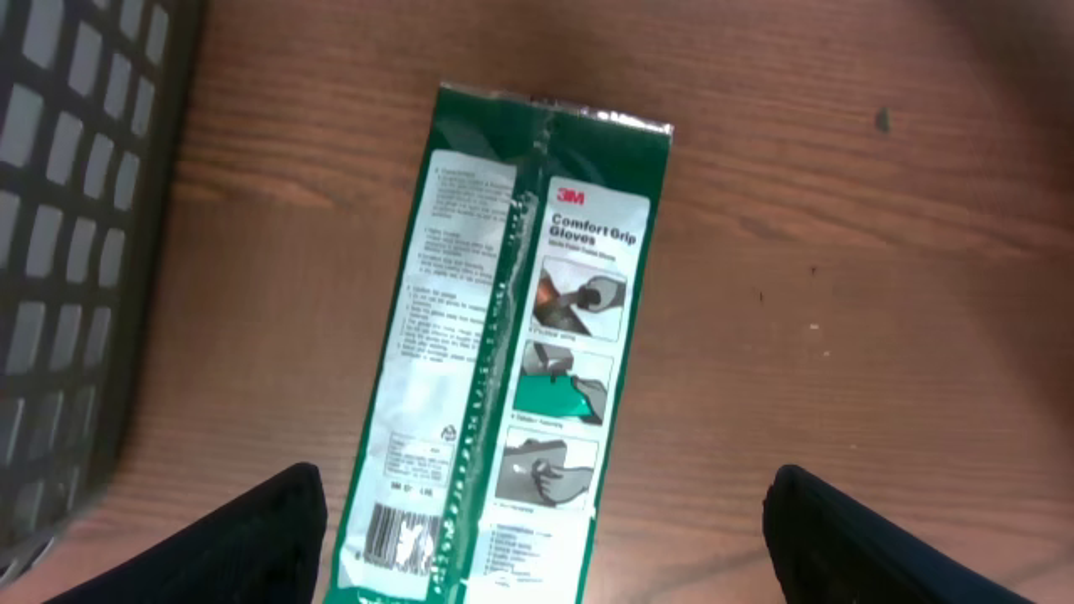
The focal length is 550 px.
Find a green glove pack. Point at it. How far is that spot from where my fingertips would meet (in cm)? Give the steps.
Where the fingertips would meet: at (536, 495), depth ≈ 9.5 cm
Green glove pack: at (467, 527), depth ≈ 30.0 cm
Ahead = object depth − fingertip depth = 30.0 − 9.5 = 20.5 cm
Right of the fingertips ≈ -4.0 cm
Down from the fingertips ≈ 9.1 cm
Total distance = √(ahead² + right² + down²) = √(20.5² + (-4.0)² + 9.1²) = 22.8 cm
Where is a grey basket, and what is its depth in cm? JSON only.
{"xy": [94, 52], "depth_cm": 21.6}
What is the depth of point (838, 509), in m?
0.073
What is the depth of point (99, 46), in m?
0.219
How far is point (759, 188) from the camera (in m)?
0.339
